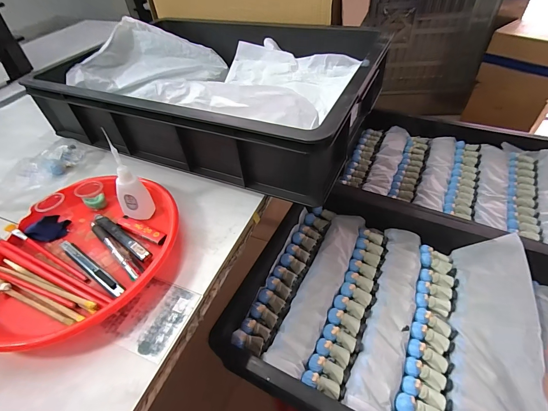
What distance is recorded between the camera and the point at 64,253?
0.39 meters

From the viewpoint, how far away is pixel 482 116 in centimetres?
156.5

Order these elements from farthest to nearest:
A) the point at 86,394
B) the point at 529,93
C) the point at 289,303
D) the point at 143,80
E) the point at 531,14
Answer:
the point at 531,14 > the point at 529,93 > the point at 143,80 > the point at 289,303 > the point at 86,394

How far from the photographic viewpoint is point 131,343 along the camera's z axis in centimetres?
31.2

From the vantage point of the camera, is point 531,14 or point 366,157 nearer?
point 366,157

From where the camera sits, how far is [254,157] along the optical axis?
430mm

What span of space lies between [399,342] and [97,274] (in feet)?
1.43

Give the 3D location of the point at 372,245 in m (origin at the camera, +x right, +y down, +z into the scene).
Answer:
(0.198, 0.081, 0.601)

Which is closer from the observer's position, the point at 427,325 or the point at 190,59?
the point at 427,325

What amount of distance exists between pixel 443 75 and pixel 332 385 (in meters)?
1.85

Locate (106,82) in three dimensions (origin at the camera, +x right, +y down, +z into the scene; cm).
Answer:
(-35.2, -25.9, 62.7)

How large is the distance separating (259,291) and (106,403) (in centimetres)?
29.6

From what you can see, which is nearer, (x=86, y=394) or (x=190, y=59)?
(x=86, y=394)

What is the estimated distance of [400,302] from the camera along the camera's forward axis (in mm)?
501

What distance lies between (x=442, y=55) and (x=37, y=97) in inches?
74.01

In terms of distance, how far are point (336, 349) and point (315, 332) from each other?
4.1 centimetres

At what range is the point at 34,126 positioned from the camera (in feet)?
2.32

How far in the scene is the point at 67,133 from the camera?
24.49 inches

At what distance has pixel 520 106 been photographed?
145.6 cm

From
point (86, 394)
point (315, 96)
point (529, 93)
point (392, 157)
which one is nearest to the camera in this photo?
point (86, 394)

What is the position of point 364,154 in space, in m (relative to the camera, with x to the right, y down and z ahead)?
(0.259, -0.147, 0.853)

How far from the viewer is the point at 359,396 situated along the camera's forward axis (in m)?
0.41

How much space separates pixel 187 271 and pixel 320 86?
1.448 feet
